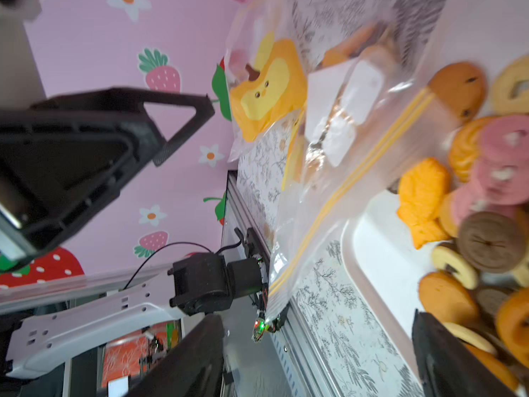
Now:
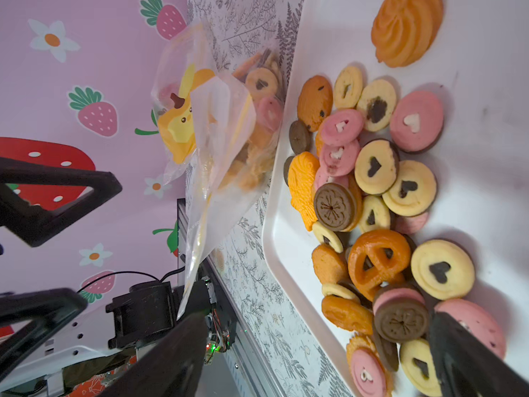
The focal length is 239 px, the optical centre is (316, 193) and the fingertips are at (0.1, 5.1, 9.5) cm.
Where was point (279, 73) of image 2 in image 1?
[395, 53]
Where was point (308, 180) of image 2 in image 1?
[432, 193]
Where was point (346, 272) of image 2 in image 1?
[482, 317]
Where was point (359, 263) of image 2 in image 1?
[520, 320]
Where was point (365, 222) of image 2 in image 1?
[527, 265]
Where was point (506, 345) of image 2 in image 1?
out of view
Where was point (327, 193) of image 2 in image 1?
[487, 224]
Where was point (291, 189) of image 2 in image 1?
[402, 198]
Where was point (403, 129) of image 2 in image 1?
out of view
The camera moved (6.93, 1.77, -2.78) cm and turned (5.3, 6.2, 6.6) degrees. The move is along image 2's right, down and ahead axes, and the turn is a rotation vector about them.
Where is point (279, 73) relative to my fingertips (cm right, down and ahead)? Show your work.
Match in image 1: (395, 53)
Lens distortion: small
With the camera's turn undone = (395, 53) rotated by (-5.3, -6.2, -6.6) degrees = (350, 78)
Disparity in x = 350 − 279 = 71 px
Pixels from centre = 350 − 316 = 34 px
Depth = (focal length × move right − pixels from centre × move ahead) ÷ disparity = (239 × 6.93 − 34 × (-2.78)) ÷ 71 = (1656.27 − (-94.52)) ÷ 71 = 1750.79 ÷ 71 = 24.7 cm
Right of the camera ≈ -3.8 cm
Down from the camera ≈ -11.5 cm
Offset = (right, down, depth) − fingertips = (-3.8, -11.5, 24.7) − (0.1, 5.1, 9.5) = (-3.9, -16.6, 15.2) cm
Is that point where the fingertips would close? no
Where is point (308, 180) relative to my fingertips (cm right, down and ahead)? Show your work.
Match in image 1: (432, 193)
Lens distortion: small
With the camera's turn undone = (432, 193) rotated by (-5.3, -6.2, -6.6) degrees = (402, 203)
Disparity in x = 402 − 308 = 94 px
Pixels from centre = 402 − 316 = 86 px
Depth = (focal length × move right − pixels from centre × move ahead) ÷ disparity = (239 × 6.93 − 86 × (-2.78)) ÷ 94 = (1656.27 − (-239.08)) ÷ 94 = 1895.35 ÷ 94 = 20.2 cm
Right of the camera = (x − centre x) × depth ÷ focal length = (308 − 316) × 20.2 ÷ 239 = -0.7 cm
Down from the camera = (y − centre y) × depth ÷ focal length = (180 − 193) × 20.2 ÷ 239 = -1.1 cm
Offset = (right, down, depth) − fingertips = (-0.7, -1.1, 20.2) − (0.1, 5.1, 9.5) = (-0.8, -6.2, 10.7) cm
Is that point where the fingertips would close? no
